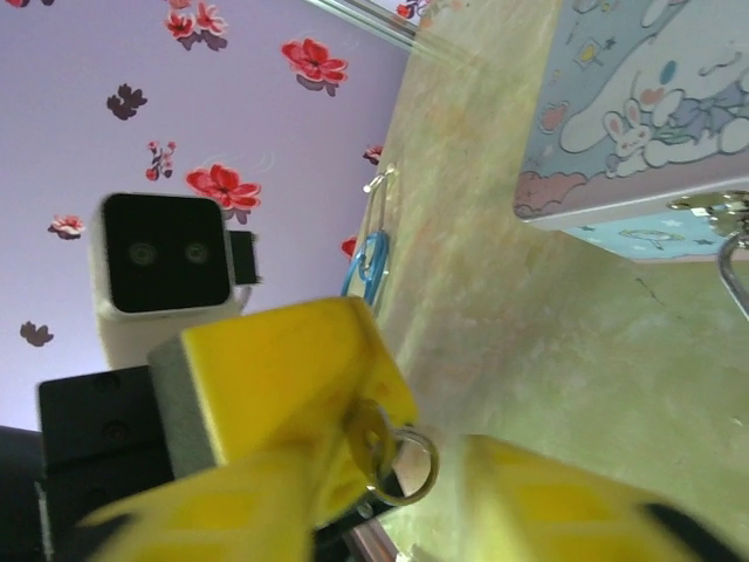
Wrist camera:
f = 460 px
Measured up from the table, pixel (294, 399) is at 6.8 inches.
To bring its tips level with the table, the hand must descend 6.0 inches.
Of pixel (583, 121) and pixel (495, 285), pixel (583, 121) is higher.
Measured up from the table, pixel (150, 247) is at 8.5 inches.
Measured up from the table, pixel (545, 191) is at 2.9 inches.
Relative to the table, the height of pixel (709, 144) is 2.9 inches.
